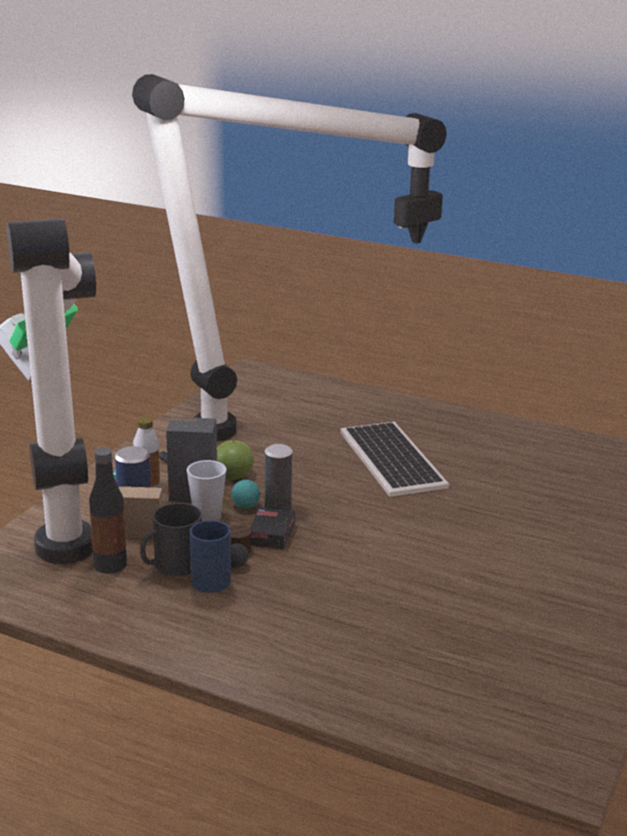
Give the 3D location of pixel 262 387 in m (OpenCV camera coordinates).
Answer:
(-0.124, -0.074, 2.839)

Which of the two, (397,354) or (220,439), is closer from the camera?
(220,439)

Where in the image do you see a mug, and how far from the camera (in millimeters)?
[210,556], 2013 millimeters

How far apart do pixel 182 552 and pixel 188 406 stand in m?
0.71

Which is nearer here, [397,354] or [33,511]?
[33,511]

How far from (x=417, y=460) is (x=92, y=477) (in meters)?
0.68

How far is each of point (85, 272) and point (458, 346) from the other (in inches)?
136.55

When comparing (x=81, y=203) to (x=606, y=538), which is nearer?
(x=606, y=538)

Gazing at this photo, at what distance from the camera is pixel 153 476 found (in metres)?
2.35

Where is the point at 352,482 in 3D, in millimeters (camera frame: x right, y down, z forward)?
(80, 133, 2418)

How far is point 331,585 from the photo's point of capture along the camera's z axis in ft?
6.80

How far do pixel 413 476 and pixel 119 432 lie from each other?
2361mm

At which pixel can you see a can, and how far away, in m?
(278, 477), 2.248 m

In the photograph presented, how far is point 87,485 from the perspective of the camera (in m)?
2.38

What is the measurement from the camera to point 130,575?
6.857 ft

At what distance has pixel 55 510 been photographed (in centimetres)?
209.3

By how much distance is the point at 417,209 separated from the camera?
8.673 ft

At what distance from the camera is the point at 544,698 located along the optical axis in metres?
1.81

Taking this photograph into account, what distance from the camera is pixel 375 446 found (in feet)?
8.30
